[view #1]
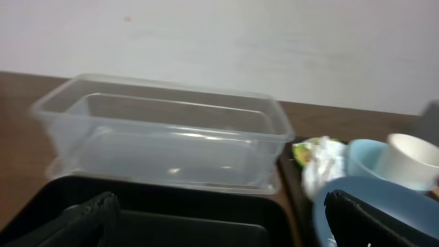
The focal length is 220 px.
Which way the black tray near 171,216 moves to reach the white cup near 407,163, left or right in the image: right.
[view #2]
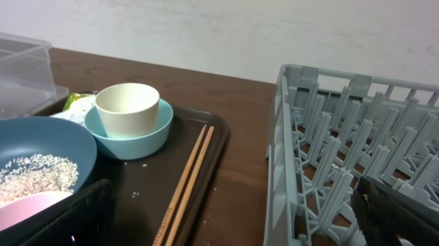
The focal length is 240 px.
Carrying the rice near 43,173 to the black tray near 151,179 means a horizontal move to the right in the frame.
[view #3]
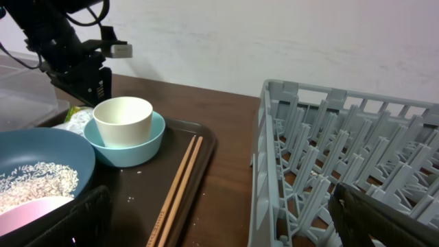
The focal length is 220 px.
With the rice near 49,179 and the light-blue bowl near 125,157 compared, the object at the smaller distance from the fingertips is the light-blue bowl.
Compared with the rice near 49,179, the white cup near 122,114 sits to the right in the photo.
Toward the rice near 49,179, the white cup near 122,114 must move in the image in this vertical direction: down.
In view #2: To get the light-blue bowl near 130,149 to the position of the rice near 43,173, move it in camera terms 9.9 centimeters left, 2.8 centimeters down and 1.4 centimeters back.
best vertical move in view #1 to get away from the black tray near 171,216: up
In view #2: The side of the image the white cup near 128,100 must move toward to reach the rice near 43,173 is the left.
